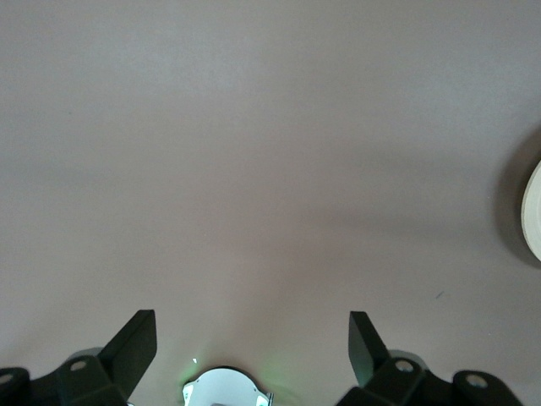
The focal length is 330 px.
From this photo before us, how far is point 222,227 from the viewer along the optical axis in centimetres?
60.5

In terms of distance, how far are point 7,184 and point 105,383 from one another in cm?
67.7

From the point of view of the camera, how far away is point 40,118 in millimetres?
564

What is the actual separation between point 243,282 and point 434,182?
0.391m

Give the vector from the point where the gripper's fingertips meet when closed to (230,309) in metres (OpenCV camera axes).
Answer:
(-0.076, 0.143, 0.492)

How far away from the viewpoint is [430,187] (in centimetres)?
56.4

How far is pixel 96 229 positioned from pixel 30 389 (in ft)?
1.901

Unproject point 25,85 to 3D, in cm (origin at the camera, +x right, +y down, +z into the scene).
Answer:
(-41.8, -20.4, 54.9)

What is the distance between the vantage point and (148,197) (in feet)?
1.956

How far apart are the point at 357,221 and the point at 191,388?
50.3 centimetres

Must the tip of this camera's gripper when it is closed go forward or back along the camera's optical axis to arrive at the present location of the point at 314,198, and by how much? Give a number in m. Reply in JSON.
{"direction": "forward", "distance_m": 0.415}

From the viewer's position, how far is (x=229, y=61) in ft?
1.709

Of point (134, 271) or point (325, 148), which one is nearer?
point (325, 148)

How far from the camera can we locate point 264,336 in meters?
0.671

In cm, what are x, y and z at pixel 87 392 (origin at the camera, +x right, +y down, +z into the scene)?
(-5.4, 5.4, 9.4)

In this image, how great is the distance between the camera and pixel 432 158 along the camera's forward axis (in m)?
0.549

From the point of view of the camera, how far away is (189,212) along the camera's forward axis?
60.0 cm

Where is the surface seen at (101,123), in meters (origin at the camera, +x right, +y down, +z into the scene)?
(-0.297, -0.143, 0.562)

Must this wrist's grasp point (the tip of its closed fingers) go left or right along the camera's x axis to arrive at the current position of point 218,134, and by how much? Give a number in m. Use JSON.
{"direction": "left", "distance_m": 0.082}

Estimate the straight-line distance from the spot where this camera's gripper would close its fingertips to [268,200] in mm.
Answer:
427

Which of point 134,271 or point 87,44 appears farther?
point 134,271

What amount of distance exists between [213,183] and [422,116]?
0.367m

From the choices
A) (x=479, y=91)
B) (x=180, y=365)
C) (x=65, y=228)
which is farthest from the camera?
(x=180, y=365)

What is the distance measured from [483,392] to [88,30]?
2.127 feet

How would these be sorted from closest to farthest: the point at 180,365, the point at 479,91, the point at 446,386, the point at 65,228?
the point at 446,386, the point at 479,91, the point at 65,228, the point at 180,365

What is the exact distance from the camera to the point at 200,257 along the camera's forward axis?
2.053ft
